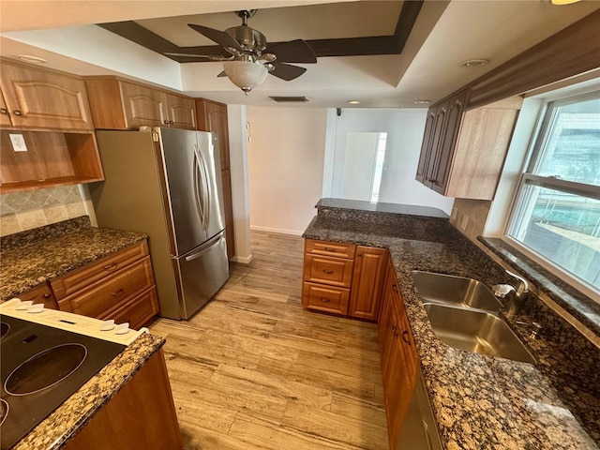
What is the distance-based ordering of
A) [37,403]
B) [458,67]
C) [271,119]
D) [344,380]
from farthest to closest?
[271,119] > [344,380] > [458,67] > [37,403]

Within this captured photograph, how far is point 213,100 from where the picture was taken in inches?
108

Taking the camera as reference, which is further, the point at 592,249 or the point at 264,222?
the point at 264,222

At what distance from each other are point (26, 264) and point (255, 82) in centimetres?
186

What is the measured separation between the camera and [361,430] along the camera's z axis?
60.8 inches

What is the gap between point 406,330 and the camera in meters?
1.31

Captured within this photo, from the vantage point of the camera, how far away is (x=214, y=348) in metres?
2.12

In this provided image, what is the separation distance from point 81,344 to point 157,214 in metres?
1.29

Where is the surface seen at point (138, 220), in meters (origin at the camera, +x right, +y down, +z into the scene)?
(-1.42, -0.04, 2.12)

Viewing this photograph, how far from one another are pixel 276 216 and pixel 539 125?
3893 mm

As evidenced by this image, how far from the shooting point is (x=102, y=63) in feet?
5.19

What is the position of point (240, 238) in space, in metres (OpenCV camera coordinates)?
(-0.86, 0.20, 3.51)

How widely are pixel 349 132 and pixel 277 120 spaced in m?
1.63

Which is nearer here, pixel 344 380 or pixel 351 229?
pixel 344 380

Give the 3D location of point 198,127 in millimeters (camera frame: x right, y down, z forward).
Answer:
(-1148, -1095, 2729)

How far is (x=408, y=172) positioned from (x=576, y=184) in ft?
13.1

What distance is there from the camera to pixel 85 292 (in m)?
1.71

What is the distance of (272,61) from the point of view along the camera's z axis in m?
1.35

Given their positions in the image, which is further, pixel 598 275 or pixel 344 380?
pixel 344 380

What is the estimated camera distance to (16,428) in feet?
2.19

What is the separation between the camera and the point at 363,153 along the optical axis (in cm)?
505

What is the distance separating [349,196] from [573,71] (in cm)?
452

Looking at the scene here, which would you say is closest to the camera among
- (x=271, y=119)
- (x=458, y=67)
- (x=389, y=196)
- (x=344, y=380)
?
(x=458, y=67)
